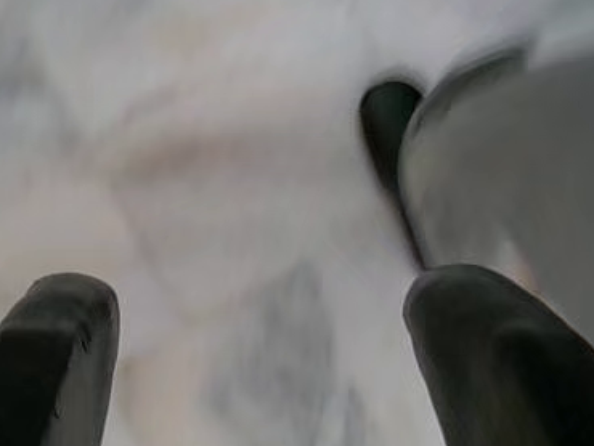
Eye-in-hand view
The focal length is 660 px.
Q1. Estimate the distance from the camera to point column 116, row 180.
A1. 63.3 centimeters

Q2. Report the depth value at point column 34, row 74.
A2. 62.6 centimeters

Q3. I want to know how far point column 170, row 336 is from the camera.
A3. 65.0 centimeters

Q4. Depth of point column 177, row 151 from the viewer?
A4. 62.6 centimeters

Q5. Say how far point column 170, row 336 is from point column 177, row 151.
A5. 18.6 centimeters

Q6. Is point column 154, row 324 less than 90 centimeters away from where the picture was taken? Return a boolean.
A6. true

Q7. How far would I have to move to get from point column 39, row 254 to point column 154, row 324 in a straight line?
A7. 14.1 centimeters

